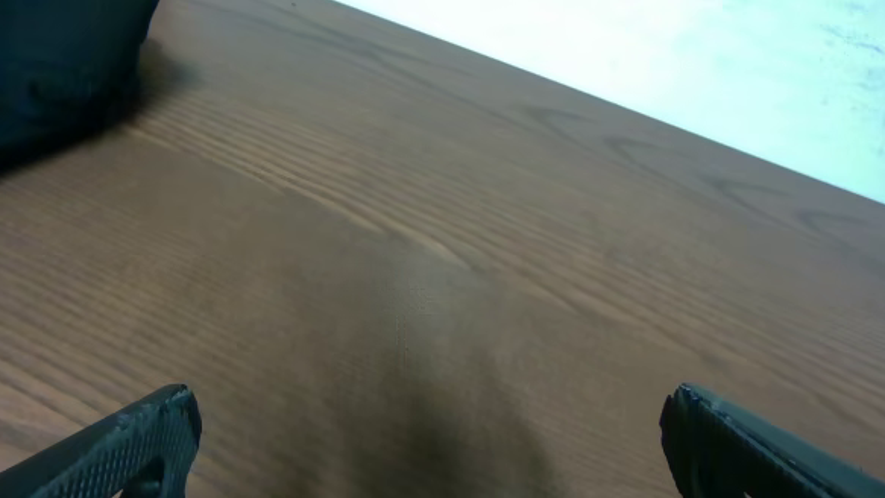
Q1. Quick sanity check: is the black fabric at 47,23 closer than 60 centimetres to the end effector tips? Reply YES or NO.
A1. YES

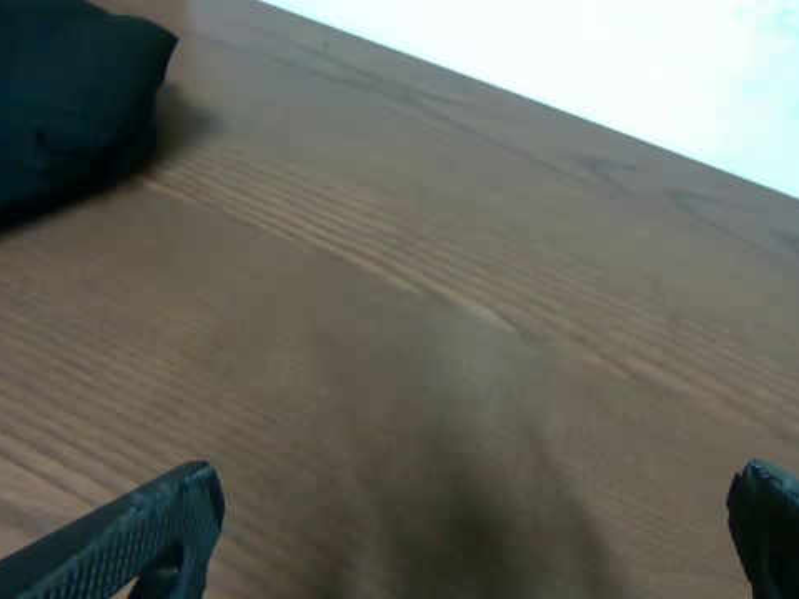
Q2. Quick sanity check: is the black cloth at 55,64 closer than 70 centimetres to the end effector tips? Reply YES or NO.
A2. YES

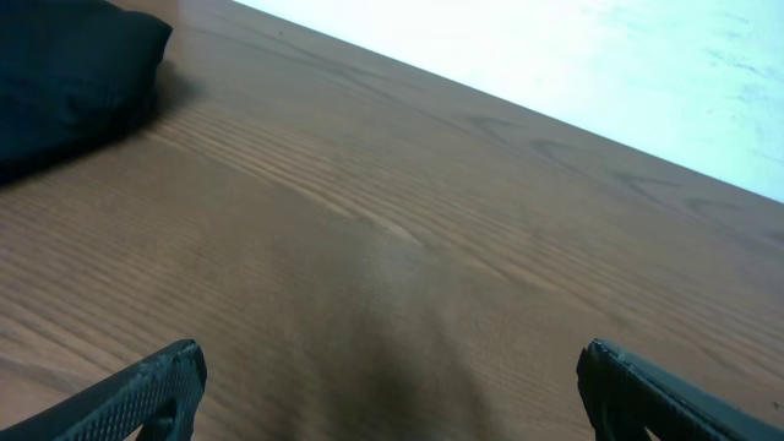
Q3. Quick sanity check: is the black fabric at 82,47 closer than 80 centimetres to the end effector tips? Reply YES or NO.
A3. YES

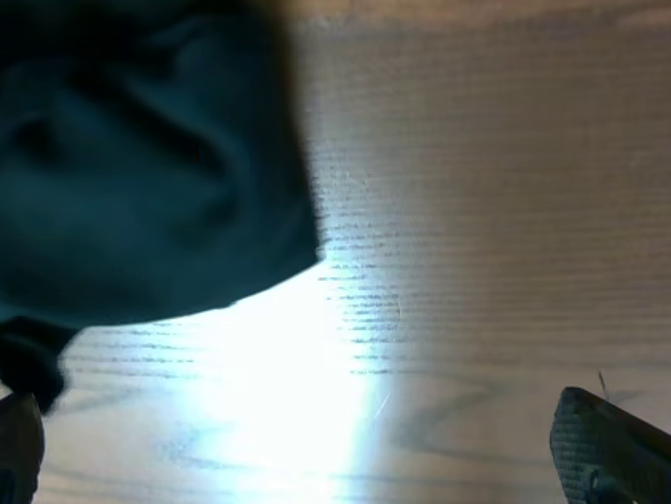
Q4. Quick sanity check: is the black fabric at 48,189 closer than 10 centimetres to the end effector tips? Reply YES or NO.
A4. NO

